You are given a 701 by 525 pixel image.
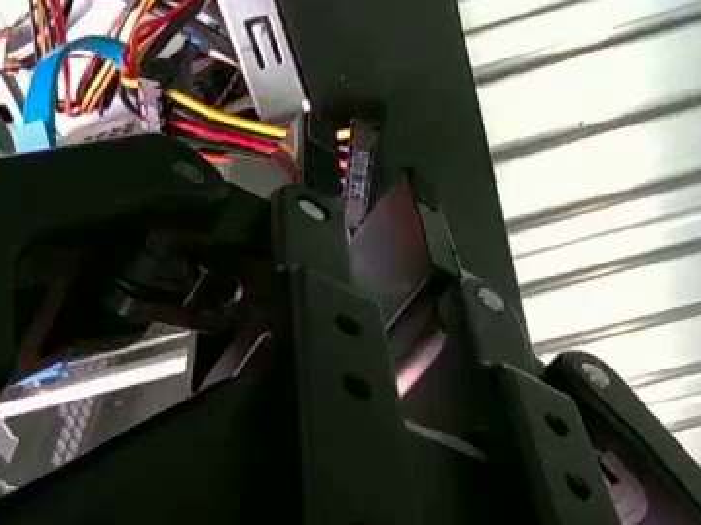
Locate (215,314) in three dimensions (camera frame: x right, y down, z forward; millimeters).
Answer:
(-20, 8, 113)

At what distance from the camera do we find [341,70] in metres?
0.17

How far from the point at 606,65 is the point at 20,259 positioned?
1.058 ft

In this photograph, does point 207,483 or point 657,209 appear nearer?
point 207,483

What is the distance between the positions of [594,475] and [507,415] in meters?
0.01

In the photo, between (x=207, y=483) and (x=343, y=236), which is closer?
(x=207, y=483)

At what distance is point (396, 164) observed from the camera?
18.1 cm

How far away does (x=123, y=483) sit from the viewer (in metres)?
0.07

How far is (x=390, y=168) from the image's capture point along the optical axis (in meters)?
0.18

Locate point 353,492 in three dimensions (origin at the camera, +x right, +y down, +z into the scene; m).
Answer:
(0.000, 0.021, 0.072)

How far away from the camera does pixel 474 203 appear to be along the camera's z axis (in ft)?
0.61

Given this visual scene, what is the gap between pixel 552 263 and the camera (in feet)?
1.33

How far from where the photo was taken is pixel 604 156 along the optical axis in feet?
1.24

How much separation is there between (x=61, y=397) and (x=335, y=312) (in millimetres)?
167

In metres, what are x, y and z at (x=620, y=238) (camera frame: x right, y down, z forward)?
(0.137, -0.013, 0.401)

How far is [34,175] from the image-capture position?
9.2cm

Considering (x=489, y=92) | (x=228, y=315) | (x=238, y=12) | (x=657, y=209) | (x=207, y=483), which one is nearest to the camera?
(x=207, y=483)

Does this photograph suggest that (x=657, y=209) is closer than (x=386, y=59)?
No

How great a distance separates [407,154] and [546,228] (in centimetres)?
23.3

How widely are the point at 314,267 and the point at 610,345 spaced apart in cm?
36.0

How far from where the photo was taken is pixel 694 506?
0.10 metres

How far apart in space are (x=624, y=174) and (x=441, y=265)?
0.28 meters

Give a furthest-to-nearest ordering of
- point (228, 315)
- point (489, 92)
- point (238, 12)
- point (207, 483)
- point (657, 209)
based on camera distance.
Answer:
1. point (657, 209)
2. point (489, 92)
3. point (238, 12)
4. point (228, 315)
5. point (207, 483)
